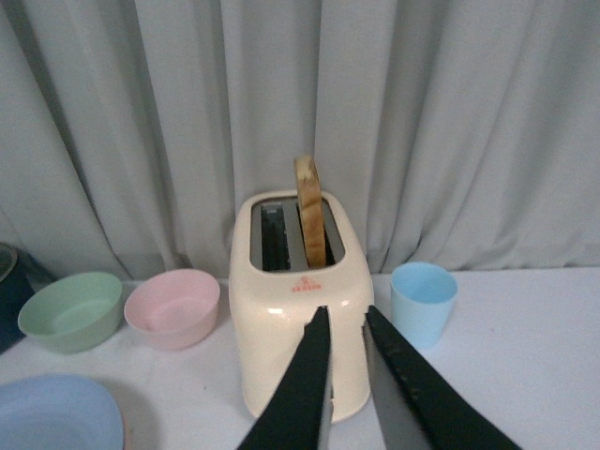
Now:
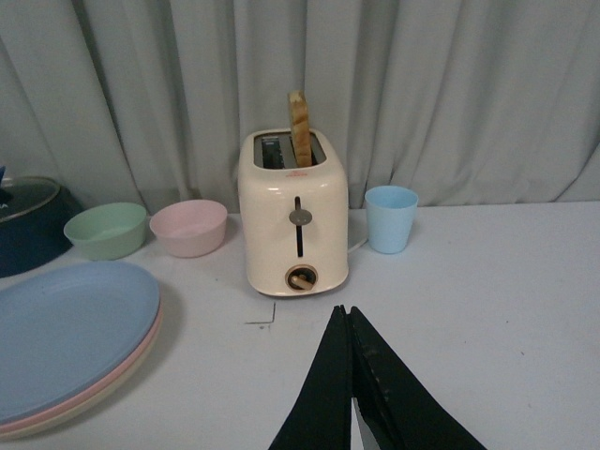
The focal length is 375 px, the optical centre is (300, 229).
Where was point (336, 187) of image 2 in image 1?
[358, 302]
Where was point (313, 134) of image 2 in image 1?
[326, 201]
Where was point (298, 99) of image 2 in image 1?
[308, 175]
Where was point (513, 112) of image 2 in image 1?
[574, 171]
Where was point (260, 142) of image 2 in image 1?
[259, 212]
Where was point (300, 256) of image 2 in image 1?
hidden
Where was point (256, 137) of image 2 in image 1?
[254, 205]
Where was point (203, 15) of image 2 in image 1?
[185, 59]
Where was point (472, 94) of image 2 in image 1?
[525, 149]
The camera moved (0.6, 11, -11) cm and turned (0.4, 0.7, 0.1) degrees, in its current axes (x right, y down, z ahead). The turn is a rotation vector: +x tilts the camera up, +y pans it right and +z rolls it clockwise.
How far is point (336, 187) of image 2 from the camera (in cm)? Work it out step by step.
In image 1: (358, 302)
Lens distortion: small
With the camera's turn undone = (358, 302) rotated by (-0.4, -0.7, -0.1) degrees = (354, 304)
Disparity in y = 304 - 187 = 117 px
Pixels from centre = 304 - 229 = 75 px
Depth = (focal length × move down - pixels from centre × move ahead) / disparity = (375 × 11 - 75 × (-11)) / 117 = (4125 - (-825)) / 117 = 4950 / 117 = 42.3 cm
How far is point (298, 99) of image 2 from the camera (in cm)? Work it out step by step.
In image 1: (308, 175)
Lens distortion: small
With the camera's turn undone = (308, 175) rotated by (-0.4, -0.7, -0.1) degrees = (303, 178)
Disparity in y = 178 - 99 = 79 px
Pixels from centre = 178 - 229 = -51 px
Depth = (focal length × move down - pixels from centre × move ahead) / disparity = (375 × 11 - (-51) × (-11)) / 79 = (4125 - 561) / 79 = 3564 / 79 = 45.1 cm
